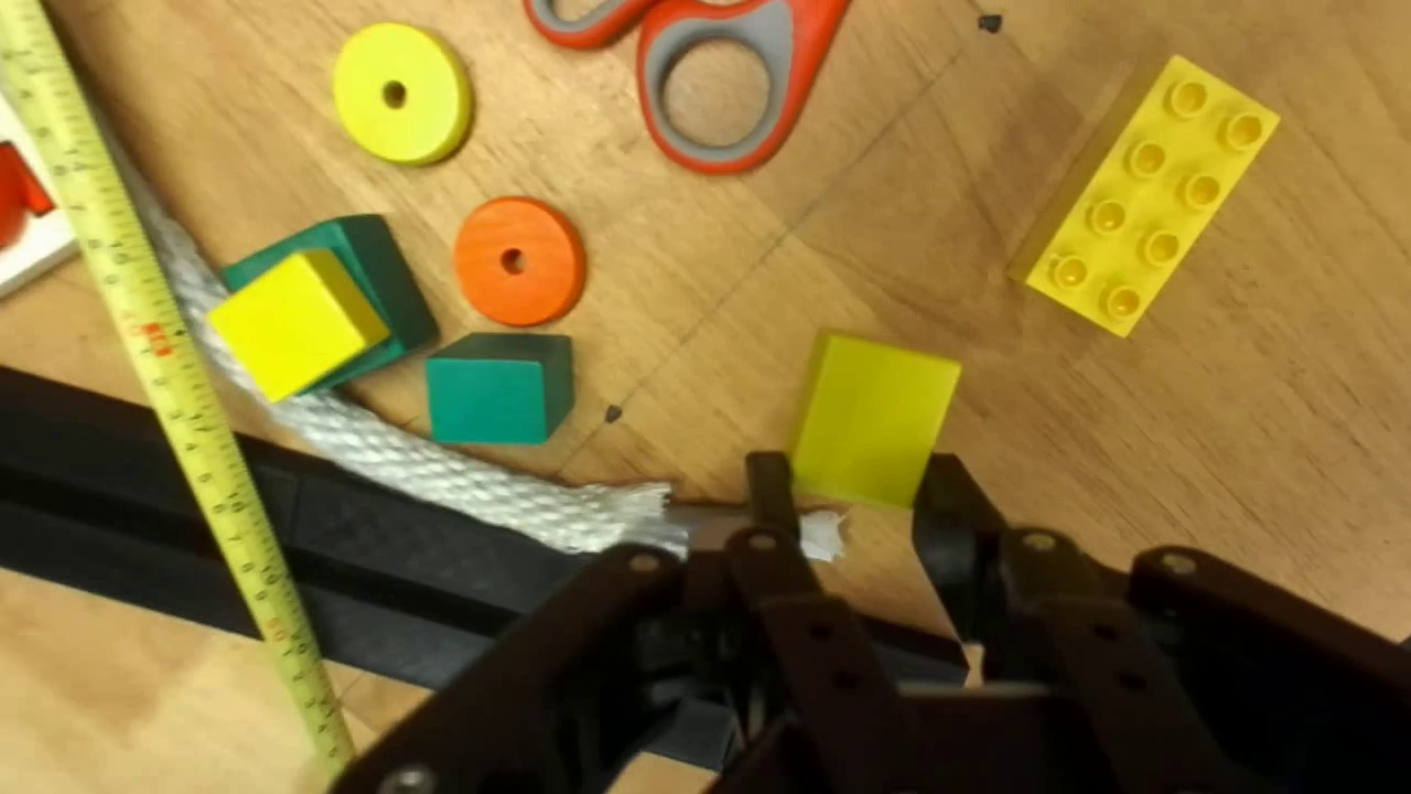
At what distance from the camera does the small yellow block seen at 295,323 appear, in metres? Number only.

0.205

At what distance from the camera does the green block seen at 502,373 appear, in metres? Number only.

0.218

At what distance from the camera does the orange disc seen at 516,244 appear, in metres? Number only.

0.231

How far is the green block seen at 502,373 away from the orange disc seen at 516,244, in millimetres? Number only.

40

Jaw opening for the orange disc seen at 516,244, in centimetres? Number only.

3.8

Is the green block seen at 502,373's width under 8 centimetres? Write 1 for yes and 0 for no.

1

